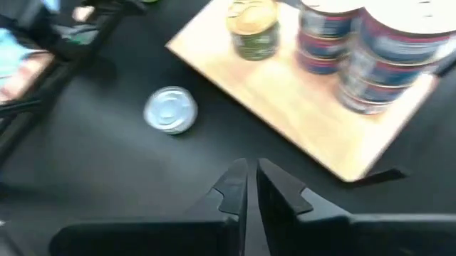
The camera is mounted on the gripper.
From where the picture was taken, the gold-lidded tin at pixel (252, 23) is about 0.34 m away.
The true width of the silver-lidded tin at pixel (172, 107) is 0.09 m.
